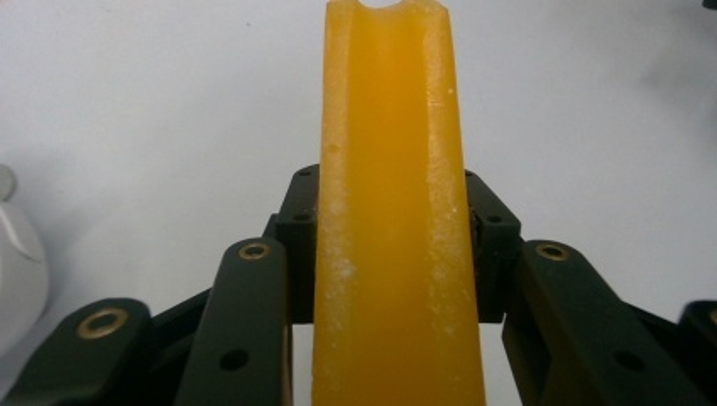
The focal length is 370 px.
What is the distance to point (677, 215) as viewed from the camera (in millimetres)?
239

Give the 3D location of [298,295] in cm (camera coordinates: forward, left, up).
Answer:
(8.5, 1.3, -2.1)

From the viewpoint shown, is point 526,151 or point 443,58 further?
point 526,151

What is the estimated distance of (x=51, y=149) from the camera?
223 mm

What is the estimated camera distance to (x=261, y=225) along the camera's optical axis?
0.711ft

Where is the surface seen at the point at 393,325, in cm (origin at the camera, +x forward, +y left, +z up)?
(7.0, -0.7, -2.4)

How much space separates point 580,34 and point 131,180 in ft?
1.128

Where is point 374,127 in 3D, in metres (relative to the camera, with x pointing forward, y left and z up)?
(0.084, -0.004, 0.017)

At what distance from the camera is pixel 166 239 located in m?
0.211

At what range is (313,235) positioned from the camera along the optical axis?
8.3 centimetres

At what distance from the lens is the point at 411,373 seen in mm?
67

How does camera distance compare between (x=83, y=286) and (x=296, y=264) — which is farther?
(x=83, y=286)

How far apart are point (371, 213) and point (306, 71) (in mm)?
204

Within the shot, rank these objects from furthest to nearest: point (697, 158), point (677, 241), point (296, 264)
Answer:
point (697, 158) → point (677, 241) → point (296, 264)

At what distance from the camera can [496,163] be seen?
24.1 centimetres

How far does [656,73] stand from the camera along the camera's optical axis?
28.1 centimetres

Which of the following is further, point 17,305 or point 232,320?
point 17,305

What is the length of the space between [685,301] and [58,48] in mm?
436

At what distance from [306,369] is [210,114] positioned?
0.550ft

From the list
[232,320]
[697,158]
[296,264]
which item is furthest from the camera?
[697,158]

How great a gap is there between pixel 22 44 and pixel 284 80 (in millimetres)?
178

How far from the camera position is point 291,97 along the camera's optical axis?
247 millimetres

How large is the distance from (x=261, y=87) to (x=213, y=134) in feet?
0.151
